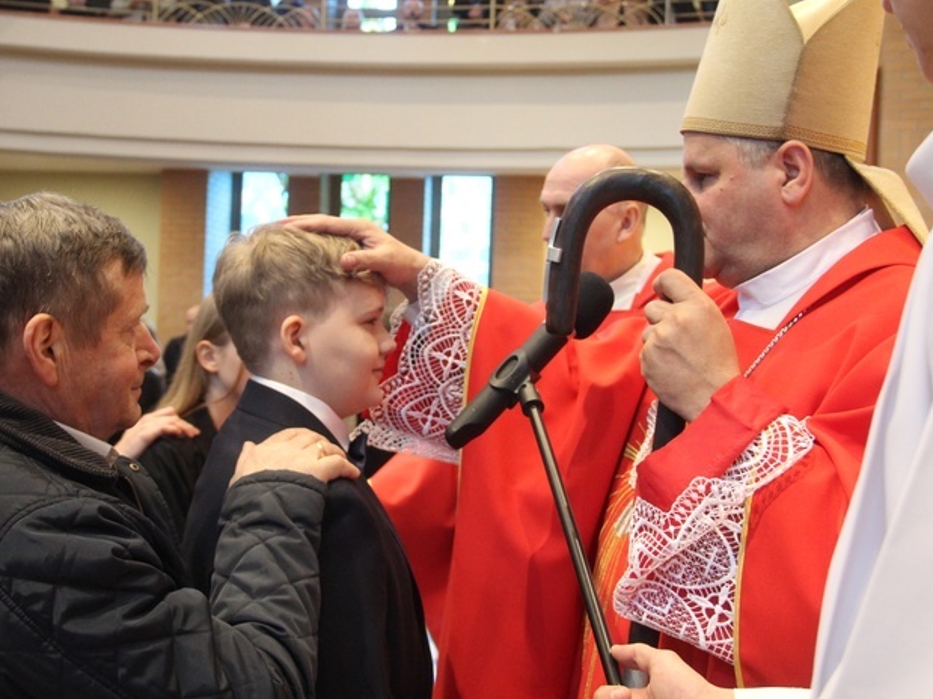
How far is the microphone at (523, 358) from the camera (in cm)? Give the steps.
Edges: (607, 282), (454, 449)
Physical size across the view ≈ 32.7 cm
Size in pixels = √((607 - 454)² + (449 - 282)²) = 226 px
Focal length ≈ 1160 px
Depth = focal length × physical size / size in pixels = 1160 × 32.7 / 226 = 167.8 cm
